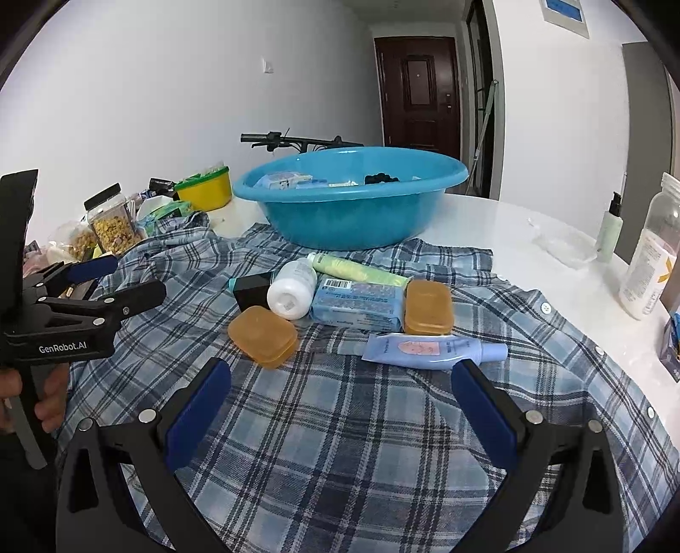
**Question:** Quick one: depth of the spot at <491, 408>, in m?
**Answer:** about 0.068 metres

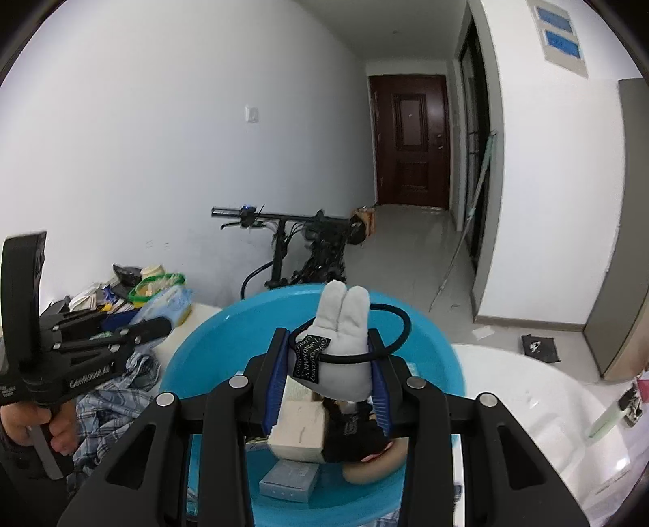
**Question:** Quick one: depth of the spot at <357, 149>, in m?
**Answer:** about 2.814 metres

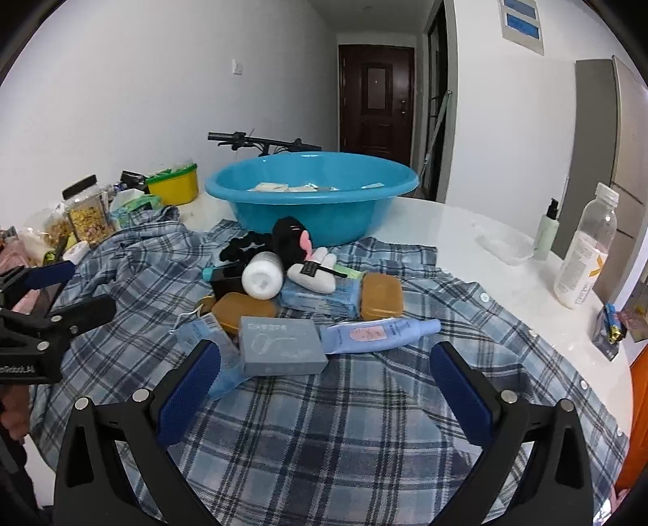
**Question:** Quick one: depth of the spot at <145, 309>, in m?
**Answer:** about 0.247 metres

